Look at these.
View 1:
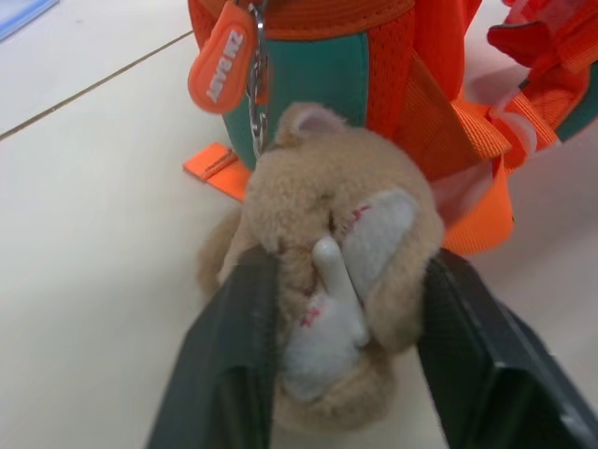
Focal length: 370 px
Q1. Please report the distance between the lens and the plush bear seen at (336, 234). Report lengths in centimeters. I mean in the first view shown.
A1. About 8.5 cm.

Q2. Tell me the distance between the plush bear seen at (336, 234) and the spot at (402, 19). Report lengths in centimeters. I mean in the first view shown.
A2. About 6.8 cm.

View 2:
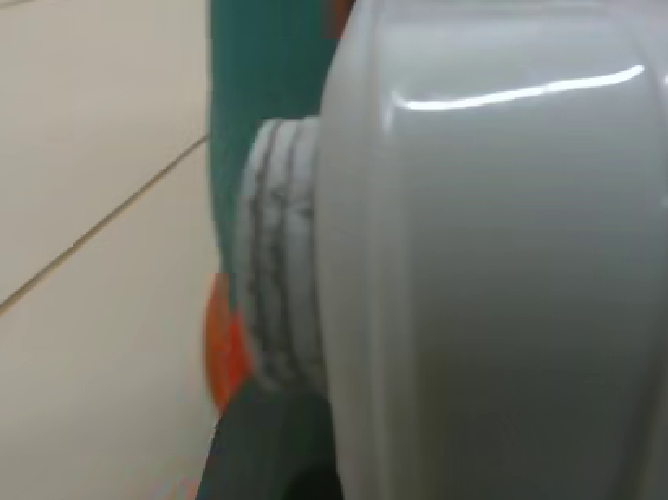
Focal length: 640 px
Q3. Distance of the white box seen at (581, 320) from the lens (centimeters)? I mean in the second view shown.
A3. About 5.1 cm.

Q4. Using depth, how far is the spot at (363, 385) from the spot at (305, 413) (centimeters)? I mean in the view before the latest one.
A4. About 1.4 cm.

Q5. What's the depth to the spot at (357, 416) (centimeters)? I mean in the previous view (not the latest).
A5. About 8.2 cm.

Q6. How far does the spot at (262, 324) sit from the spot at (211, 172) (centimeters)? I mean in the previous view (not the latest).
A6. About 13.5 cm.

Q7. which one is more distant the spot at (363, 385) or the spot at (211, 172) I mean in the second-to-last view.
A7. The spot at (211, 172).

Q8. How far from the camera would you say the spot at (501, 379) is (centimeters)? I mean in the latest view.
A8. About 5.2 cm.

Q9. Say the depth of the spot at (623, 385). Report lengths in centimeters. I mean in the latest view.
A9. About 5.2 cm.

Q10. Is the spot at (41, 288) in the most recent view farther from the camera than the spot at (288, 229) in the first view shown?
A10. Yes.

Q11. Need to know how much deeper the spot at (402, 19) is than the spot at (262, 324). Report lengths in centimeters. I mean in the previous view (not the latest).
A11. About 3.8 cm.

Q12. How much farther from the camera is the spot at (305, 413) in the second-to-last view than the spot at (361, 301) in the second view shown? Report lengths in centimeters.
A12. 2.6 cm.

